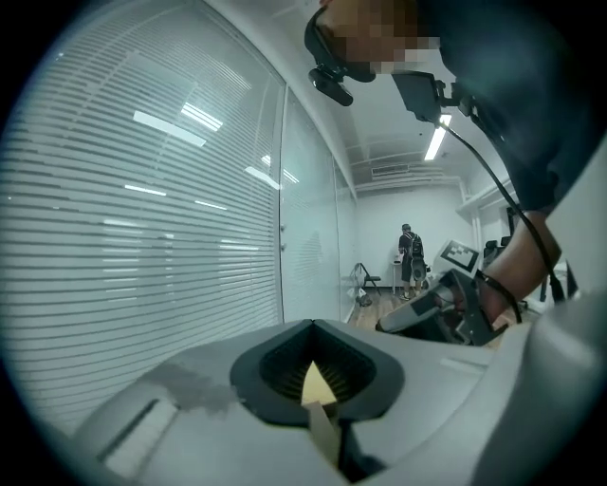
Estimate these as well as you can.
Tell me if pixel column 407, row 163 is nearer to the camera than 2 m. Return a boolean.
false
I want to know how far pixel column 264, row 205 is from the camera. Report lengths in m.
The depth is 0.638 m.
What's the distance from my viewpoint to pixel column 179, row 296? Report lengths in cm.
Estimated at 32.7 cm.
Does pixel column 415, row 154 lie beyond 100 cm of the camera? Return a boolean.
true
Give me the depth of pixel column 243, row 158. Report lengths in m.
Depth: 0.524 m.
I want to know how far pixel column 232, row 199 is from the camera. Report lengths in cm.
Roughly 49.8 cm from the viewpoint.
